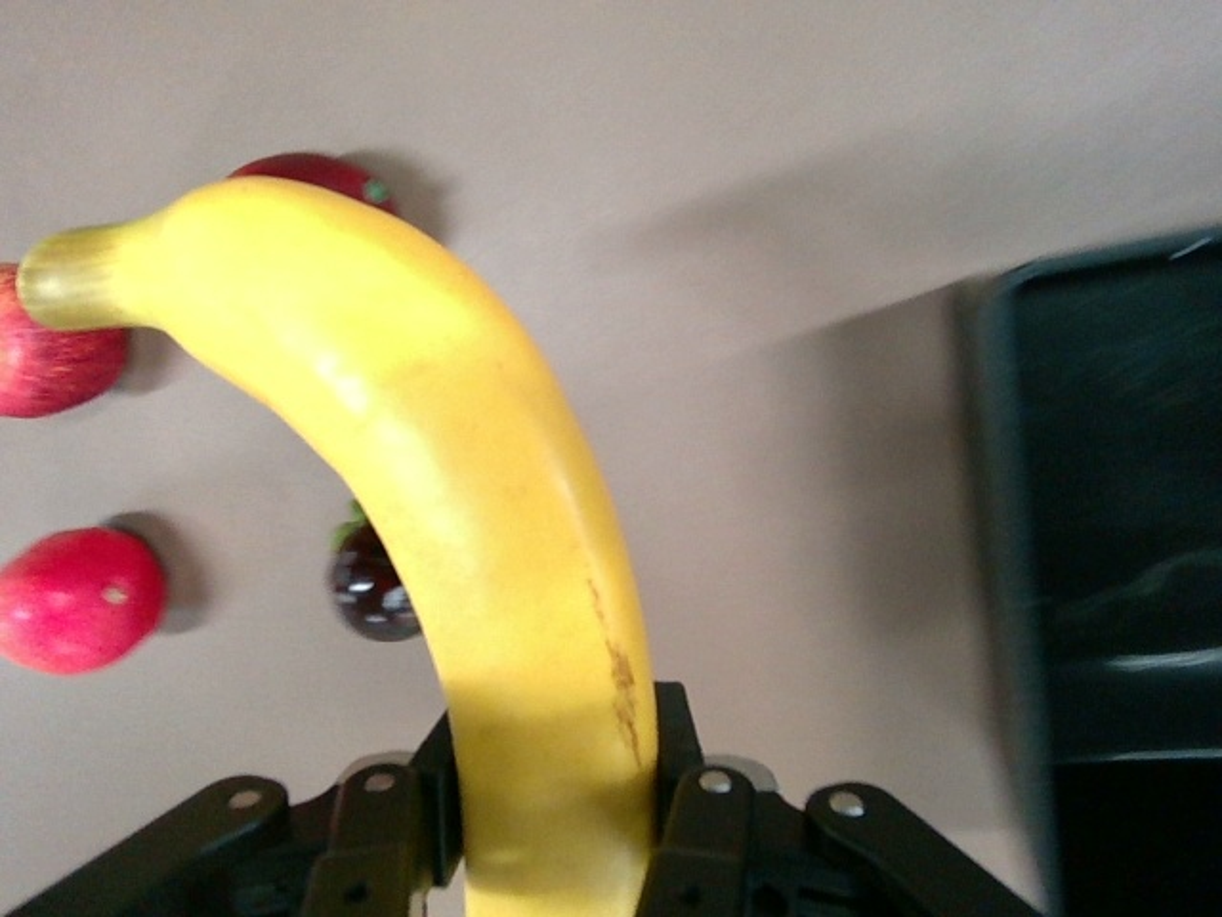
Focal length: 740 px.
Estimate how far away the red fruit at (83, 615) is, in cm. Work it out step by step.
Physical size ≈ 7.2 cm
Edges: (83, 530), (83, 671)
Size in pixels = 671 − 530 = 141 px
Depth = focal length × physical size / size in pixels = 740 × 7.2 / 141 = 37.8 cm
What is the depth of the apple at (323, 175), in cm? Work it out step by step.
Physical size ≈ 5.3 cm
Edges: (255, 160), (389, 191)
Size in pixels = √((389 − 255)² + (191 − 160)²) = 138 px
Depth = focal length × physical size / size in pixels = 740 × 5.3 / 138 = 28.4 cm
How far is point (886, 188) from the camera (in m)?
0.285
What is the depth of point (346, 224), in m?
0.115
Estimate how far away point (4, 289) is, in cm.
32.1
